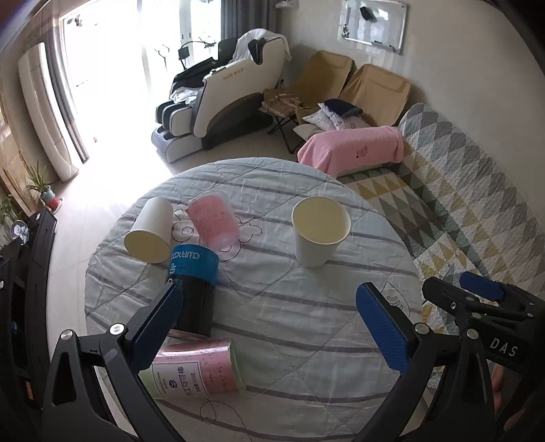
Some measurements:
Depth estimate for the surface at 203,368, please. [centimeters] Roughly 15.4 cm
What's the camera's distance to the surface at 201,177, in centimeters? Roughly 40.7 cm
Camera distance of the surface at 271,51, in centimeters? Roughly 136.1 cm
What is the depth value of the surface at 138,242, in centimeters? Roughly 25.2 cm
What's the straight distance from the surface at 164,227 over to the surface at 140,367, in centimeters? Roughly 24.7 cm
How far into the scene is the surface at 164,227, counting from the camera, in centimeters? Roughly 27.7 cm
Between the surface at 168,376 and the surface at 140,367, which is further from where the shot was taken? The surface at 168,376
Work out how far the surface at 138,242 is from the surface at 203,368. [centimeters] Roughly 19.0 cm
